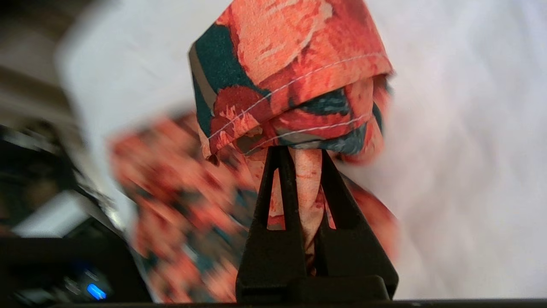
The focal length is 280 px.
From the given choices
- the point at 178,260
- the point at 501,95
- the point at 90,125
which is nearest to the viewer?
the point at 501,95

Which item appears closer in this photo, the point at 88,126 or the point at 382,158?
the point at 382,158

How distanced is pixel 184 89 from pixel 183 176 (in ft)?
0.512

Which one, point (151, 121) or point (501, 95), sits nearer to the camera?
point (501, 95)

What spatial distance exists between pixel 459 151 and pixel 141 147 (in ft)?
1.529

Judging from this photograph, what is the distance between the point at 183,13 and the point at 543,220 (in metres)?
0.600

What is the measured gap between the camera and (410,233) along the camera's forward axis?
32.8 cm

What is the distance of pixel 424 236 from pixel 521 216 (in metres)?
0.098

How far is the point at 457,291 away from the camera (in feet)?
0.985

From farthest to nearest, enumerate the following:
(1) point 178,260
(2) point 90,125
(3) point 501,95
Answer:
(2) point 90,125
(1) point 178,260
(3) point 501,95

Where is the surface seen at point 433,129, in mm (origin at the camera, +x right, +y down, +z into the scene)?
(197, -32, 333)

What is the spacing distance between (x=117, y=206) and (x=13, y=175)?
0.250m

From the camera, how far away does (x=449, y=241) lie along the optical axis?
1.021ft

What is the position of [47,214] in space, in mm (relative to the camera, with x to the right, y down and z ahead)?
(-431, 112, 515)

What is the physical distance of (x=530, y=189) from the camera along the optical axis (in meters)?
0.289

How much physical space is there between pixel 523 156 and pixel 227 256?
1.264 feet

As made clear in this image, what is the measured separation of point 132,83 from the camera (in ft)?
1.695

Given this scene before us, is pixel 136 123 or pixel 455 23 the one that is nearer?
pixel 455 23

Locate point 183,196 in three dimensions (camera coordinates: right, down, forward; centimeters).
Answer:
(-14.0, 6.3, 42.4)

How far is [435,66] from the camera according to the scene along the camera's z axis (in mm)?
340

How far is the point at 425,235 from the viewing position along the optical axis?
32.2cm

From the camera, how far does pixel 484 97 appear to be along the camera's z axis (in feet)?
1.045

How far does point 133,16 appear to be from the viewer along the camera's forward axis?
0.538m
